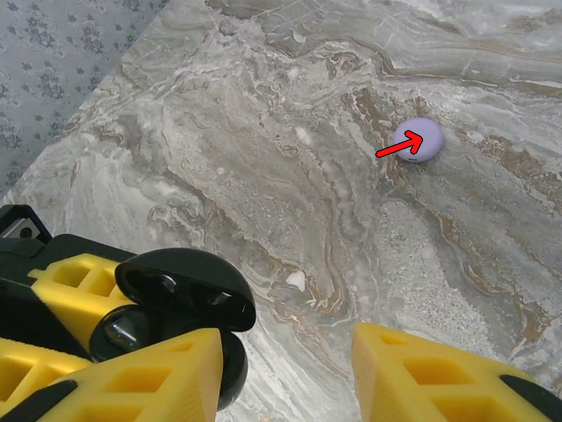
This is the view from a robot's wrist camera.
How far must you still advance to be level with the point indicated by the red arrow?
27.6cm

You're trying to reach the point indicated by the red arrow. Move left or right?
right

